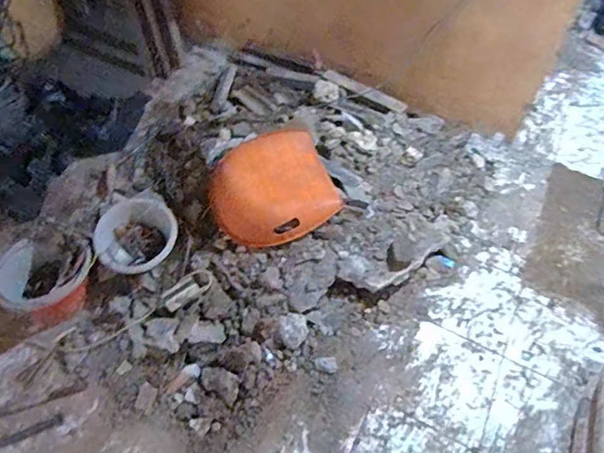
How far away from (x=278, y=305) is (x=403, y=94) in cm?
127.7

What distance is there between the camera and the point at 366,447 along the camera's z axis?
1407 mm

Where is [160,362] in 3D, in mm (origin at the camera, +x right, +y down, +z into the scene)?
(-429, 406, 1470)

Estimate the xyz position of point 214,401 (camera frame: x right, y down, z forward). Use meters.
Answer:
(-0.251, 0.496, 1.408)

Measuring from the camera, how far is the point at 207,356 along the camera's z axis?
1.459 m

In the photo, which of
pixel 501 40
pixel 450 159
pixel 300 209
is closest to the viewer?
pixel 300 209

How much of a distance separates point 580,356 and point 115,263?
4.917ft

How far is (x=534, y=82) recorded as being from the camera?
1901mm

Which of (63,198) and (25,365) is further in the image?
(63,198)

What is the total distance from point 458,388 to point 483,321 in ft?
0.825

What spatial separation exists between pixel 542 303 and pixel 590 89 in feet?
4.318

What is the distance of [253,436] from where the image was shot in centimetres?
139.6

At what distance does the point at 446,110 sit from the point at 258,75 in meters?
0.909

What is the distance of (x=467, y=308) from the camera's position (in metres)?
1.672

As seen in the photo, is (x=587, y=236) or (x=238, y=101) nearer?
(x=587, y=236)

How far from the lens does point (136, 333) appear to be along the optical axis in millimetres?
1517

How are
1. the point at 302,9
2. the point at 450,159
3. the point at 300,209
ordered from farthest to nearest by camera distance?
the point at 302,9 → the point at 450,159 → the point at 300,209

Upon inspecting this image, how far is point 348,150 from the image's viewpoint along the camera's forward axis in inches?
73.30

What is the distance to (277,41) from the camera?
2471mm

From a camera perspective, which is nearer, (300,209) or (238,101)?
(300,209)

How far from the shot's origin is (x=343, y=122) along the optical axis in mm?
1944

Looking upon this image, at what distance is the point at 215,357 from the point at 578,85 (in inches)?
85.65

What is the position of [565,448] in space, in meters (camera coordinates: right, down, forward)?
(0.720, 0.606, 1.429)
